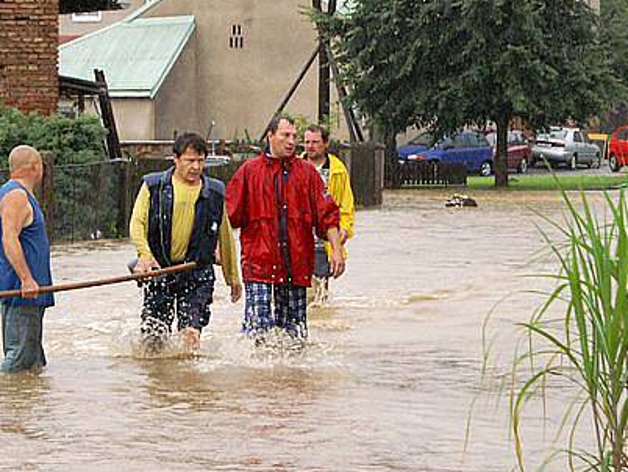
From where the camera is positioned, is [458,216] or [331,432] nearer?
[331,432]

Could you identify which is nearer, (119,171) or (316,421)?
(316,421)

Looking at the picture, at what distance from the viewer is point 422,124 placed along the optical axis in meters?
57.1

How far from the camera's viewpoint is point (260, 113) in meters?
60.9

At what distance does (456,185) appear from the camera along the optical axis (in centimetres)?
5912

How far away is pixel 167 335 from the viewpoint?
1539 cm

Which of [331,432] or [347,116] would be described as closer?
[331,432]

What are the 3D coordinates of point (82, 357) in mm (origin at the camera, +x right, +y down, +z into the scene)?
(-1599, 835, 15449)

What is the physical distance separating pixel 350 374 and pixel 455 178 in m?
45.4

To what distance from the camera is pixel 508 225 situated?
3648cm

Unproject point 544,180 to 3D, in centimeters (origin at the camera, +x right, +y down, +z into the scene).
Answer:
(638, -154, 6235)

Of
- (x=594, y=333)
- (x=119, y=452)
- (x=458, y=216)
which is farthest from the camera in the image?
(x=458, y=216)

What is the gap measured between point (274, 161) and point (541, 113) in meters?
41.5

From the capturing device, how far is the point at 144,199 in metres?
14.6

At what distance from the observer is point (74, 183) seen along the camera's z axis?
97.7 feet

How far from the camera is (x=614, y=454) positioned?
8.13 meters

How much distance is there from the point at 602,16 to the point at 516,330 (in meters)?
41.0

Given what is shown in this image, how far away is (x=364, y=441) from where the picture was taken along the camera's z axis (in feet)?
37.4

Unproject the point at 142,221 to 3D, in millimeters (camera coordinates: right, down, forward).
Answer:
(-1110, -96, 14552)

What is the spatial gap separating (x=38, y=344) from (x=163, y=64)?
148ft

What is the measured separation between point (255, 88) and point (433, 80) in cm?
681

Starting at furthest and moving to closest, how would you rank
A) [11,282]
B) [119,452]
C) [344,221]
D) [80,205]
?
[80,205], [344,221], [11,282], [119,452]

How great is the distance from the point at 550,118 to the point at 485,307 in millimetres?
36556
